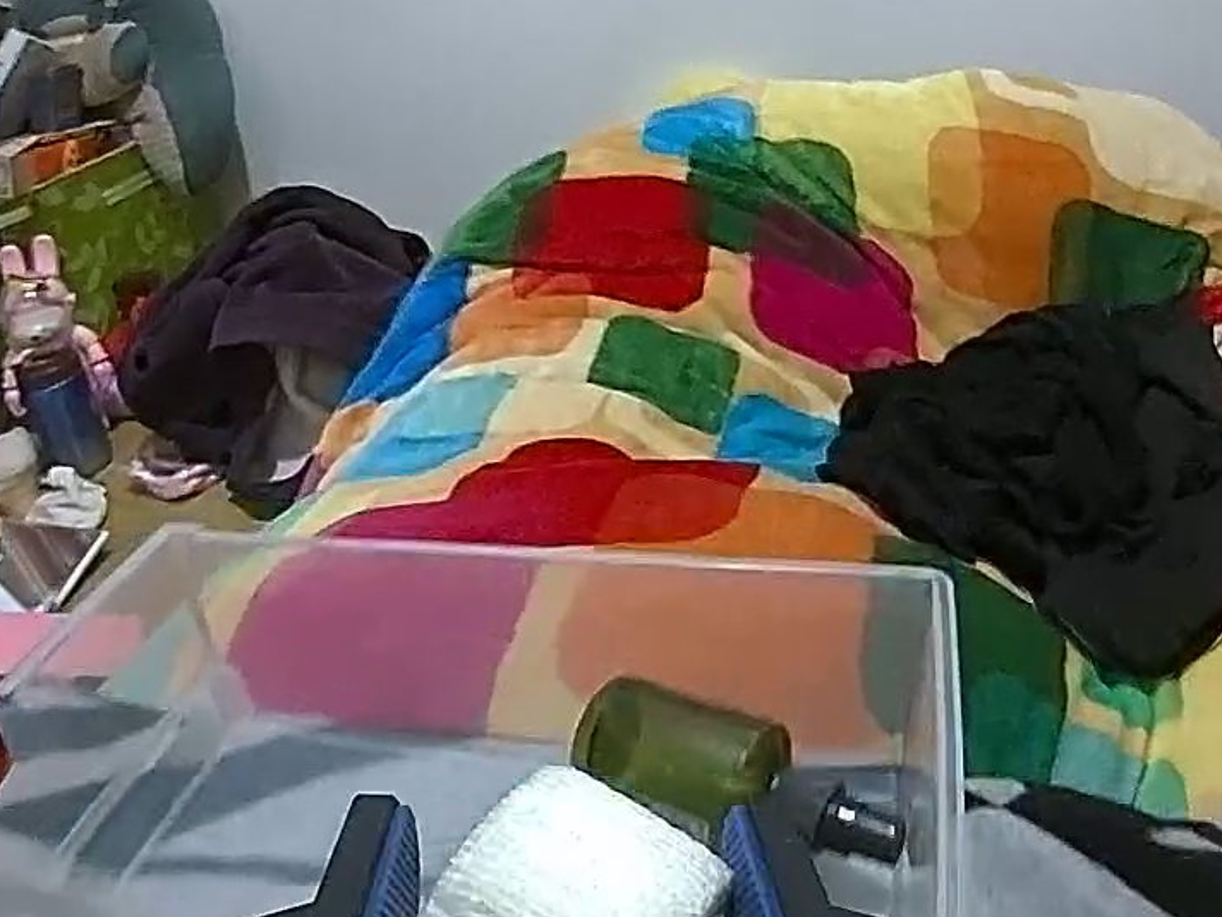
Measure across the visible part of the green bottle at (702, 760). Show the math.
Actual size ≈ 5.6 cm
Endpoints: (593, 696), (763, 796)
Apparent size = sqrt((763 - 593)^2 + (796 - 696)^2) = 197 px
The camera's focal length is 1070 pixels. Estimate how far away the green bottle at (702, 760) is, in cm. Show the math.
Depth = focal length * actual size / apparent size = 1070 * 5.6 / 197 = 30.4 cm
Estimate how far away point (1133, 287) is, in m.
0.739
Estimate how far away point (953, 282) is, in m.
0.788
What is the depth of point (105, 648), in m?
0.314
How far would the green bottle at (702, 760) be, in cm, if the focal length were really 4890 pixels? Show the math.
Depth = focal length * actual size / apparent size = 4890 * 5.6 / 197 = 139.0 cm
